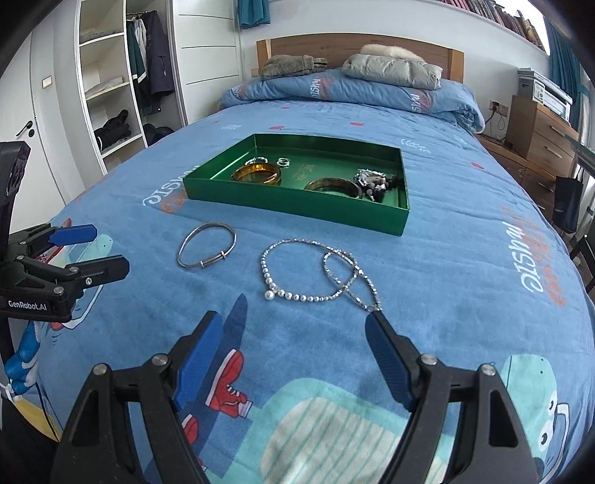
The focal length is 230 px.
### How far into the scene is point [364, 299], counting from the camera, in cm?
roughly 18 centimetres

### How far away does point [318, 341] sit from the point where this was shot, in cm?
roughly 16 centimetres

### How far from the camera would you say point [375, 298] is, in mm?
roughly 179 millimetres

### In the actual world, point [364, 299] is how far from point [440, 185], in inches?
roughly 11 inches

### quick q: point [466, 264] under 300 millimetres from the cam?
yes

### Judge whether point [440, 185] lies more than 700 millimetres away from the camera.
no

